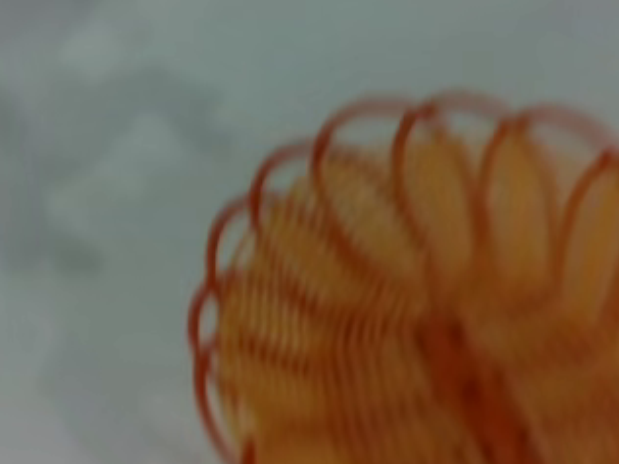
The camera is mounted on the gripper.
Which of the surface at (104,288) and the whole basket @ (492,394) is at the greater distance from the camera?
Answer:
surface at (104,288)
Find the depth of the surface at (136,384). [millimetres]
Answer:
397
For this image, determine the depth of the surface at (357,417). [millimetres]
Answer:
327
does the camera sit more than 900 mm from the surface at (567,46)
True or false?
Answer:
False.
